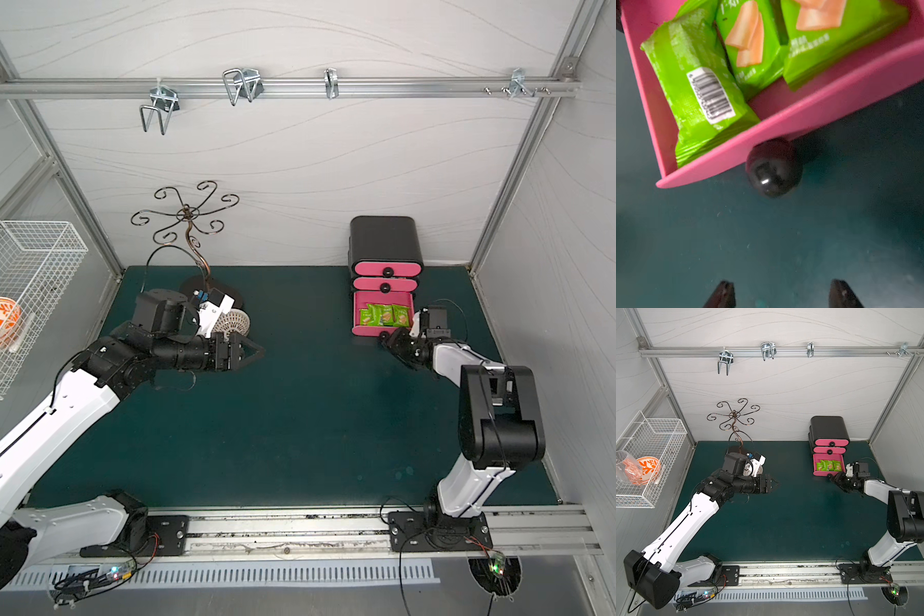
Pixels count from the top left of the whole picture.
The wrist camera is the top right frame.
Would you mind estimating how wide the round knob at [773, 169] is? Tell me briefly.
Answer:
Probably around 2.8 centimetres.
